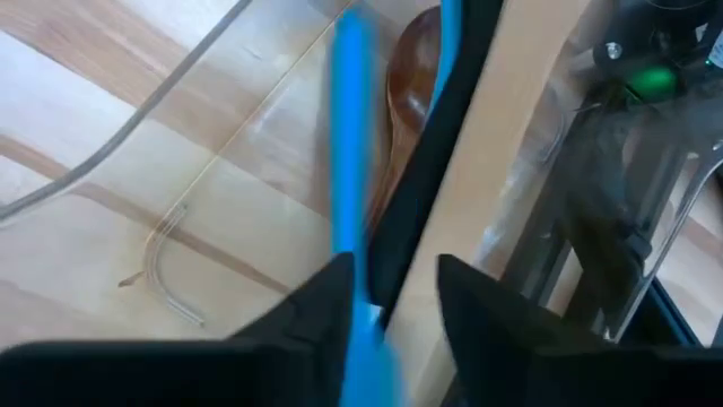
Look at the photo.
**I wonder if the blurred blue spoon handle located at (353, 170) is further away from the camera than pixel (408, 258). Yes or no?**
yes

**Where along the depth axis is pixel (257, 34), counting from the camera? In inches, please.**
approx. 7.0 inches

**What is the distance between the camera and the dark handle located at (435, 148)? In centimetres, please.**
approx. 12.8 centimetres

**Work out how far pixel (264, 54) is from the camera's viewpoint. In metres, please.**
approx. 0.179 metres

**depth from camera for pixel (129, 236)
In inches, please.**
approx. 6.4 inches

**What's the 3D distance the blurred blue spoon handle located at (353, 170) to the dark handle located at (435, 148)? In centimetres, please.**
approx. 5.2 centimetres

